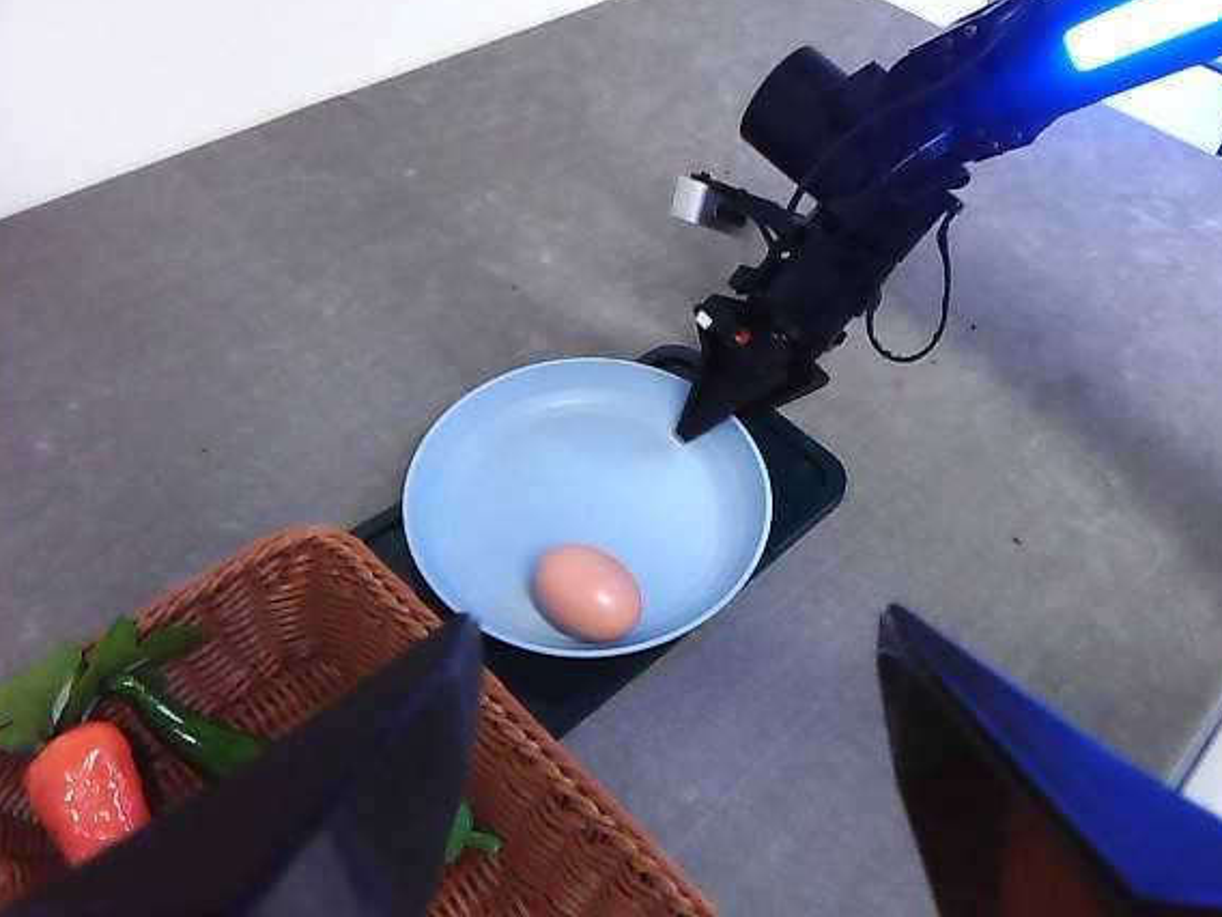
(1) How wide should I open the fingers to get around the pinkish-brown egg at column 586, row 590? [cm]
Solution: Best guess: 6.2 centimetres.
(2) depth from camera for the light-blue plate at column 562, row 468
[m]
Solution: Close to 0.589 metres.
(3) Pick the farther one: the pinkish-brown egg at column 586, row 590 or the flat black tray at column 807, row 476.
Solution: Probably the flat black tray.
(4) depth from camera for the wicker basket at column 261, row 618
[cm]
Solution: 46.6 centimetres from the camera.
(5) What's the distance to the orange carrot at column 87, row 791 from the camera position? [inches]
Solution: 14.9 inches or so.
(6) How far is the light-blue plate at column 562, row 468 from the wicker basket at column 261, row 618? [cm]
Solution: Roughly 18.6 centimetres.
